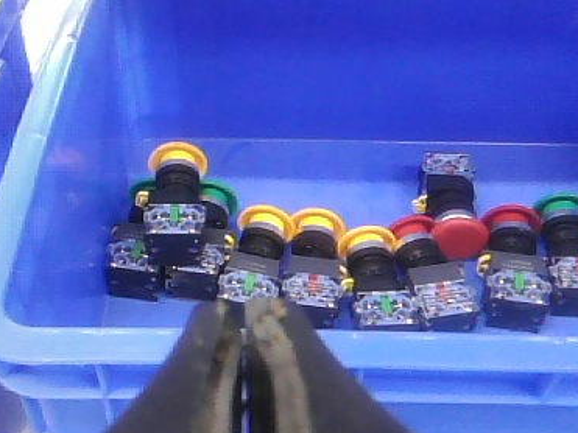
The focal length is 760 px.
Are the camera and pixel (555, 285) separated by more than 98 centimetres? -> no
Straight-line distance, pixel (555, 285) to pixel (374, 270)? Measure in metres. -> 0.109 metres
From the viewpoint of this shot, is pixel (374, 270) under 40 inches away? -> yes
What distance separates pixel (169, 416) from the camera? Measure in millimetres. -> 81 millimetres
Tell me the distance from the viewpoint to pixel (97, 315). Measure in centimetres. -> 44.8 centimetres
